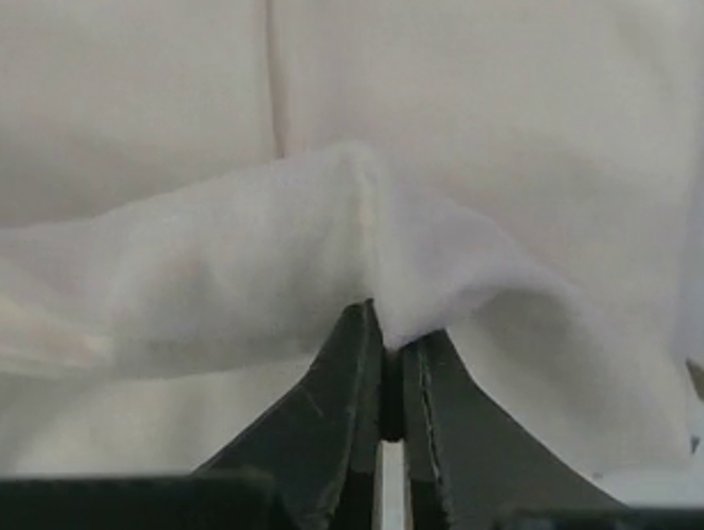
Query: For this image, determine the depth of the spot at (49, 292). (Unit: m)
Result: Its depth is about 0.178 metres.
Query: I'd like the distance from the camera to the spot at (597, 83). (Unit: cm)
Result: I'd estimate 20.7 centimetres.
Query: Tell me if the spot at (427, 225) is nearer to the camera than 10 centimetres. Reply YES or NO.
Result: NO
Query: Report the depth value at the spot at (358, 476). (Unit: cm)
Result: Around 8.4 centimetres.
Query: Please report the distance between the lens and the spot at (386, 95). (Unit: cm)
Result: 22.1 centimetres, roughly.
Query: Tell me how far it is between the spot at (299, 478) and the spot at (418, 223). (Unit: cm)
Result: It's about 8.4 centimetres.
